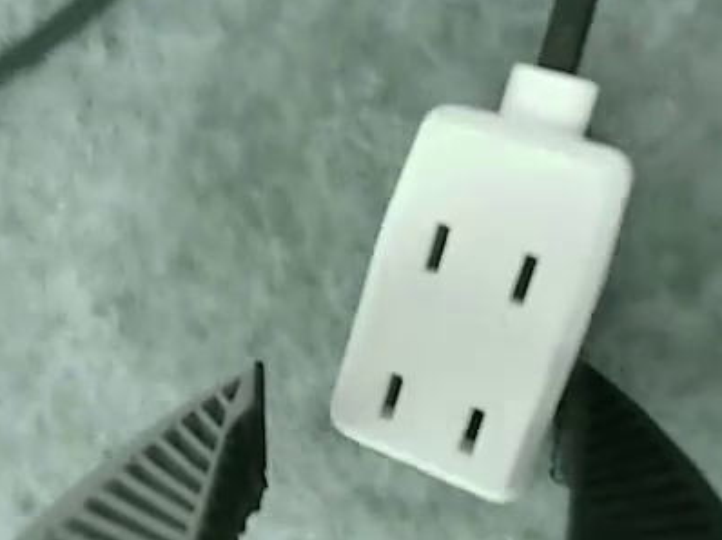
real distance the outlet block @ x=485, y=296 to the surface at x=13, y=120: 10.3 centimeters
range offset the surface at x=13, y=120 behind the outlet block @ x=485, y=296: 5.7 centimeters
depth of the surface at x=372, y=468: 13.7 centimeters
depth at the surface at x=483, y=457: 10.1 centimeters
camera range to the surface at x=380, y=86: 12.8 centimeters
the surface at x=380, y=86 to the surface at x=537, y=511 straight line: 7.0 centimeters
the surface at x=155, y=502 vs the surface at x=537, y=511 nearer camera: the surface at x=155, y=502
